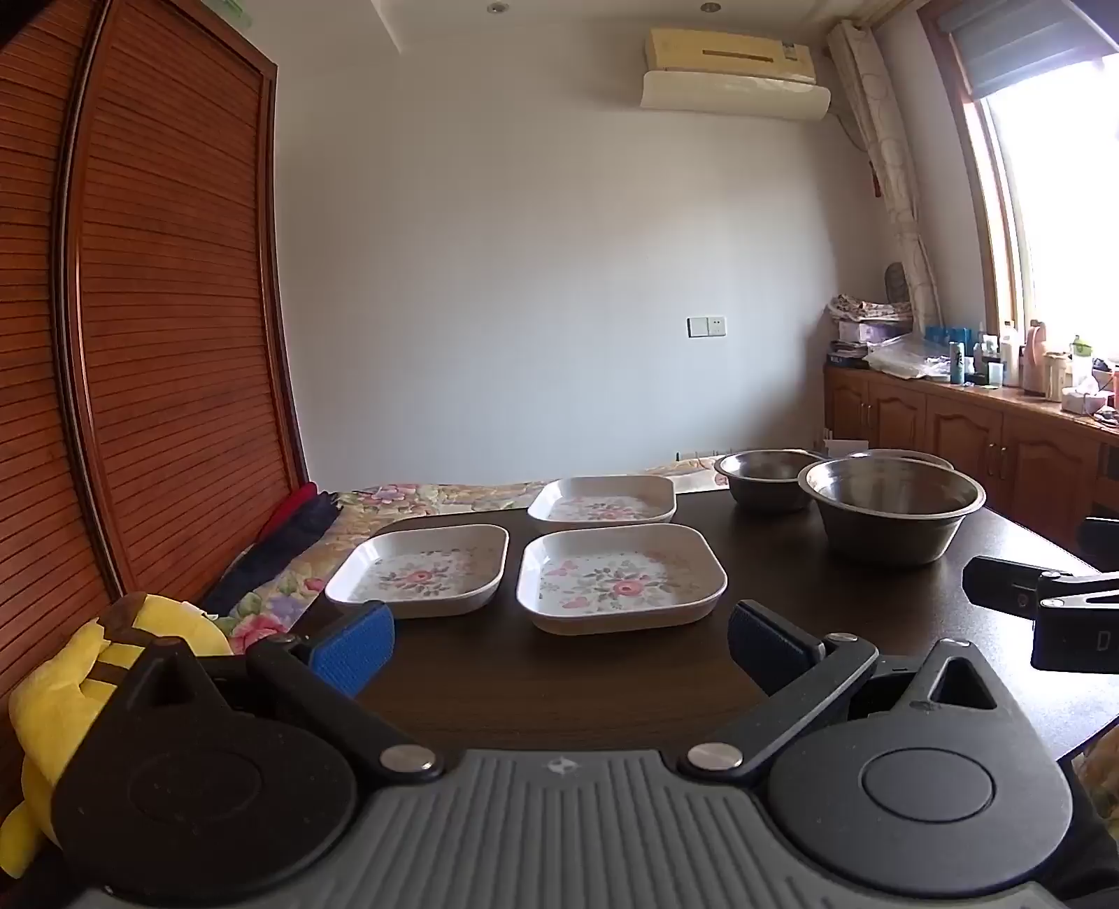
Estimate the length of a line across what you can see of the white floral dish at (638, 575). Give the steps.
Real size ≈ 15.6 cm
Edge pixels: (516, 587), (723, 570)
Size in the image = √((723 - 516)² + (587 - 570)²) = 208 px
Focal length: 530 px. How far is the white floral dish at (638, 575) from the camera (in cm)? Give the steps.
Depth = focal length × real size / size in the image = 530 × 15.6 / 208 = 39.8 cm
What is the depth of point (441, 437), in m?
2.276
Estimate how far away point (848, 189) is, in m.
1.971
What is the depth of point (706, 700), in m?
0.261
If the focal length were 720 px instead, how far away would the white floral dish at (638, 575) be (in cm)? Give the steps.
Depth = focal length × real size / size in the image = 720 × 15.6 / 208 = 54.0 cm
